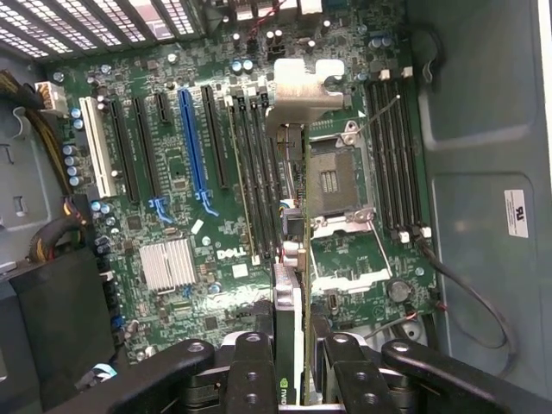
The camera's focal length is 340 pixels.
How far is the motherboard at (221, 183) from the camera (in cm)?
30.9
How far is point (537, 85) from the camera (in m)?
0.179
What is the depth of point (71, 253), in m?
0.262
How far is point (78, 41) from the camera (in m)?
0.266
